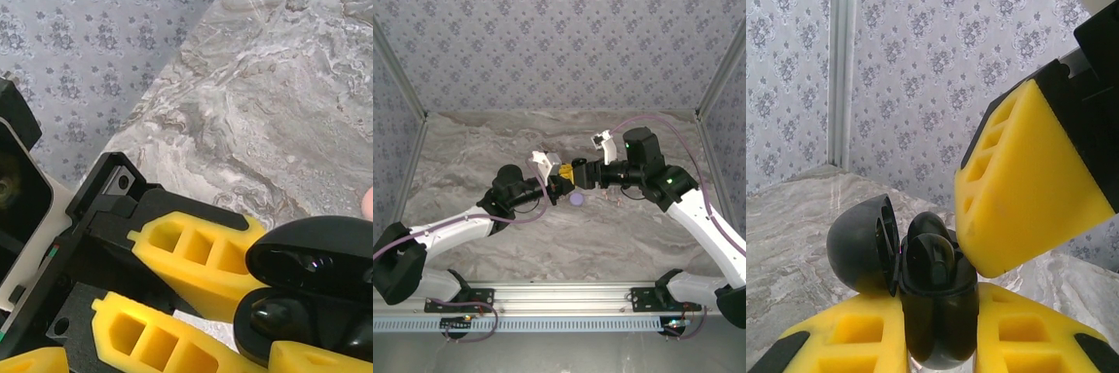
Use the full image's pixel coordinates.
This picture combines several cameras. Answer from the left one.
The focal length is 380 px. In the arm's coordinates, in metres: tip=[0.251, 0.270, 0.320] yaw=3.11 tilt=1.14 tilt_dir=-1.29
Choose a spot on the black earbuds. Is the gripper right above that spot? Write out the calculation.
Black earbuds: at (280, 320)
Spot straight below the gripper: (198, 372)
Offset right in the picture ≈ 0.025 m
Offset up in the picture ≈ 0.009 m
Picture right, in the arm's axes = (cos(yaw), sin(yaw)) = (cos(3.11), sin(3.11)) = (-1.000, 0.032)
Picture up, in the arm's axes = (-sin(yaw), cos(yaw)) = (-0.032, -1.000)
Move = offset right × picture right + offset up × picture up = 0.025 × (-1.000, 0.032) + 0.009 × (-0.032, -1.000) = (-0.025, -0.008) m
Goal = tip + move = (0.251, 0.270) + (-0.025, -0.008) = (0.226, 0.262) m
Distance to move = √((-0.025)² + (-0.008)²) = 0.026 m
Lined up (within 0.02 m)? 0.026 ≥ 0.02, so no
